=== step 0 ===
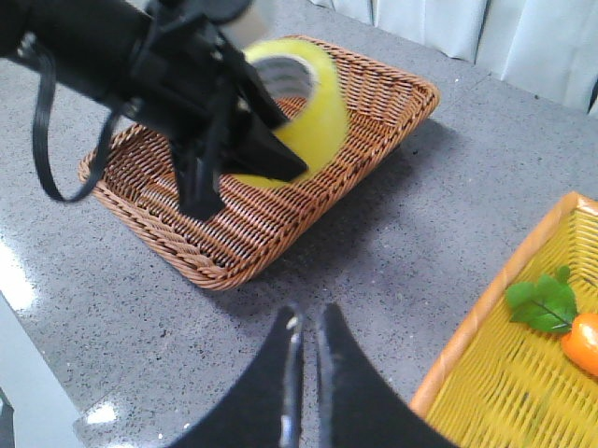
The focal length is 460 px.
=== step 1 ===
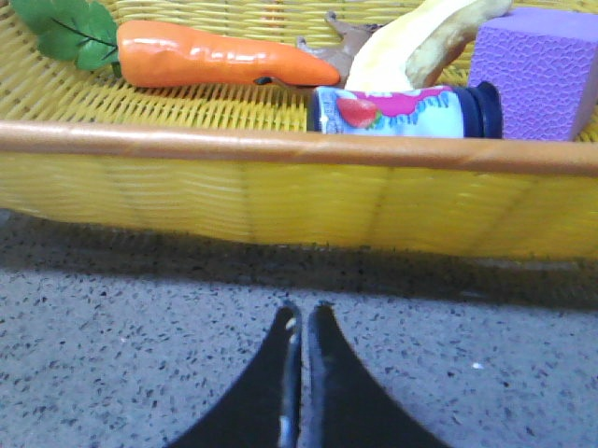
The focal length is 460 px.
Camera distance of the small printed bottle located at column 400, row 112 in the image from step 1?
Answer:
The camera is 0.196 metres from the small printed bottle located at column 400, row 112 in the image from step 1.
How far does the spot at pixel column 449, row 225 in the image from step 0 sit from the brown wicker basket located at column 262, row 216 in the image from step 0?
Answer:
Approximately 0.192 metres.
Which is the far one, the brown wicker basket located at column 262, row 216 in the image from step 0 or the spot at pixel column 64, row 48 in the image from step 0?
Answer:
The brown wicker basket located at column 262, row 216 in the image from step 0, I'd say.
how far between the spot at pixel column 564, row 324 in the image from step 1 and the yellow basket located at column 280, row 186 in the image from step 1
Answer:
Close to 0.122 metres.
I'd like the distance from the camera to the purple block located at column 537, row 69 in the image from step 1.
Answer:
The camera is 0.243 metres from the purple block located at column 537, row 69 in the image from step 1.
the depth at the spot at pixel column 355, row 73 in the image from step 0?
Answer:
It's roughly 0.559 metres from the lens.
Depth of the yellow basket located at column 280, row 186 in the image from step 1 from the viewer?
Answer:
The camera is 0.144 metres from the yellow basket located at column 280, row 186 in the image from step 1.
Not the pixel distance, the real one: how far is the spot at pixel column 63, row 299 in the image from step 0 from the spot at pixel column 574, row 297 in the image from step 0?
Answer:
Roughly 0.444 metres.
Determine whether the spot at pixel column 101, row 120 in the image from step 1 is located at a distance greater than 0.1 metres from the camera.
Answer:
Yes.
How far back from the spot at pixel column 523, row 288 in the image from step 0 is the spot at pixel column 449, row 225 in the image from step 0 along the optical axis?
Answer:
by 0.124 metres
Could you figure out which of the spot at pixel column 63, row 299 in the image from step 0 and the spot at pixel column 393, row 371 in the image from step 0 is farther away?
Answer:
The farther one is the spot at pixel column 63, row 299 in the image from step 0.
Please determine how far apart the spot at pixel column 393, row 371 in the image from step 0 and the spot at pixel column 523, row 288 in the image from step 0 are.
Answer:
Straight line: 0.120 metres.
